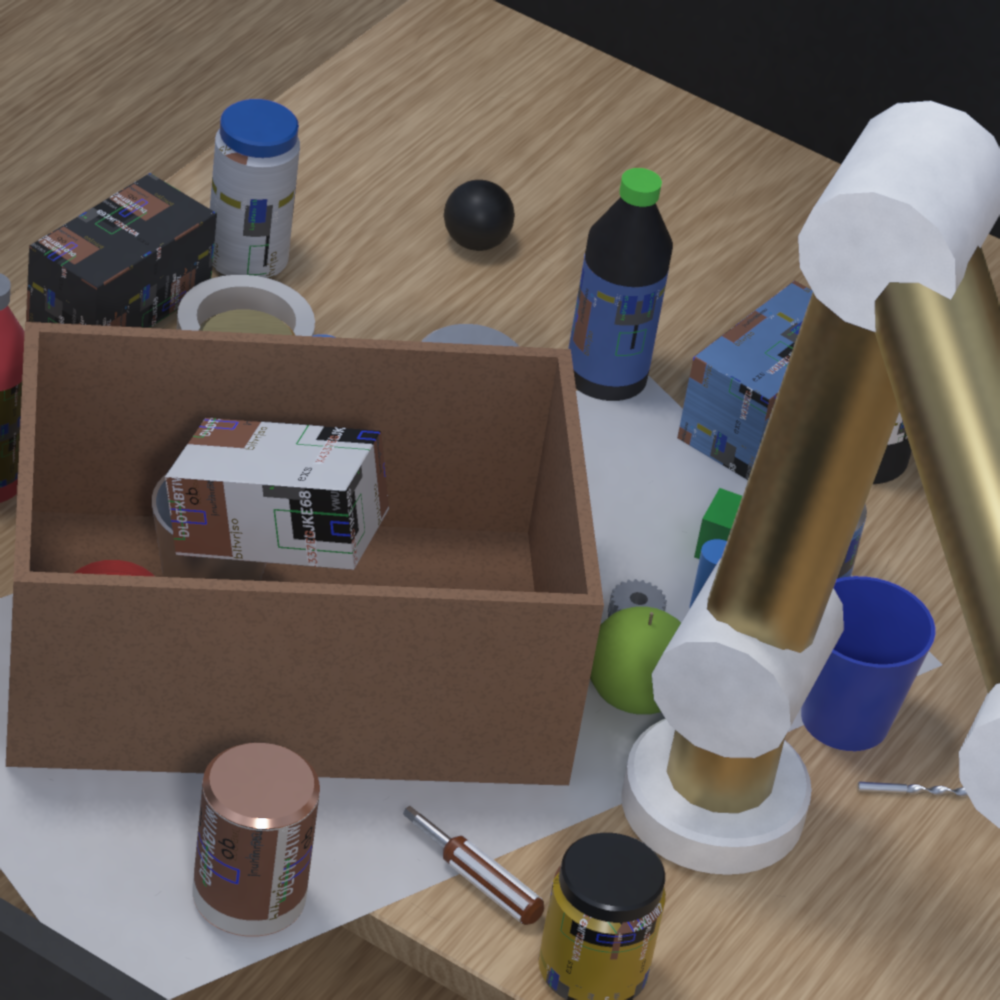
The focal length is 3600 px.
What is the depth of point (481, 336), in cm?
273.8
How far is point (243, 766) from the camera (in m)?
2.27
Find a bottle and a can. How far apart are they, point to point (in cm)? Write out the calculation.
Bottle: pixel (621, 292), depth ≈ 268.4 cm
Can: pixel (255, 839), depth ≈ 224.4 cm
Gap in the image plane ≈ 44.0 cm
Depth gap = 268.4 - 224.4 = 44.0 cm
Straight-line distance = √(gap in the image plane² + depth gap²) = √(44.0² + 44.0²) = 62.2 cm
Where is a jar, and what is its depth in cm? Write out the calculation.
Pixel: (603, 919)
Opposite edges: (548, 907), (658, 929)
Apparent size = √((658 - 548)² + (929 - 907)²) = 112 px
Actual size ≈ 7.0 cm
Depth = focal length · actual size / apparent size = 3600 · 7.0 / 112 = 225.0 cm
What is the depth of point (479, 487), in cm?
259.3
